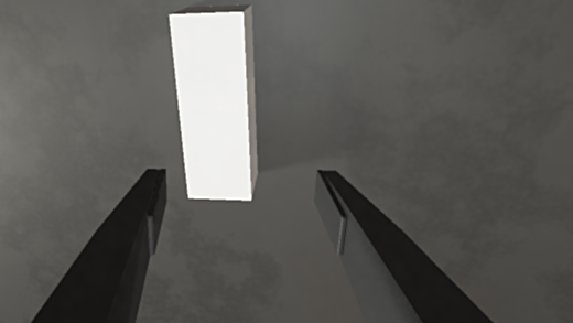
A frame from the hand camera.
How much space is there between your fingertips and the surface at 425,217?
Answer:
21.1 cm.
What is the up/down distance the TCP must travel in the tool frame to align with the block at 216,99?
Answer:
Up 0.6 cm.
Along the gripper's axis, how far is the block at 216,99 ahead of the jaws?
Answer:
10.9 cm.
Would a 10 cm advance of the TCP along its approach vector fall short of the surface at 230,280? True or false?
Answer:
True.
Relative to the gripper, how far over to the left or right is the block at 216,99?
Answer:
Left 1.0 cm.
